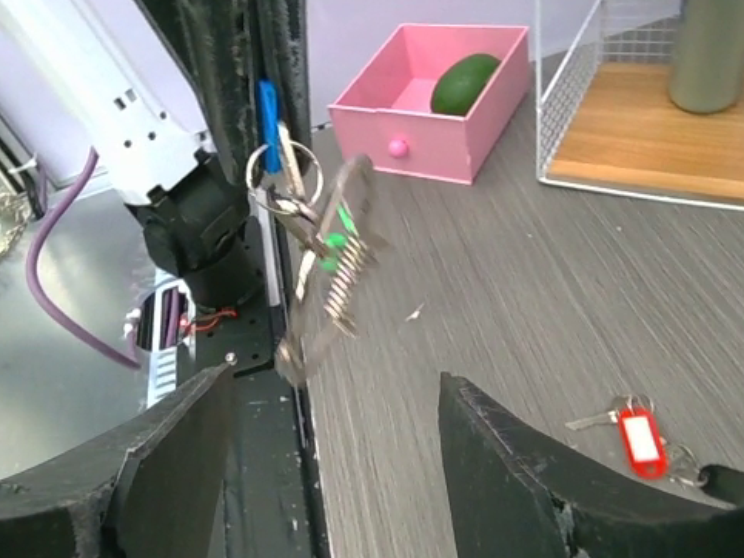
**For the red-tagged key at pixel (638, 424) to end up at the blue tag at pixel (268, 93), does it shift right or left?**
Left

**So the gripper opens to 40 centimetres. Is the pink box at pixel (384, 121) narrow enough for it? Return a boolean.**
True

**If the pink box at pixel (384, 121) were pushed to the blue tag, would it move closer to the viewer or farther from the viewer?**
Closer

**The blue tag is the target. Which way does the pink box at pixel (384, 121) have to move in the image to reach it, right or left?**
Left

**The red-tagged key is fixed. To meet it, should the blue tag go farther from the camera or closer to the camera? Reply with one of those two words.**
Farther

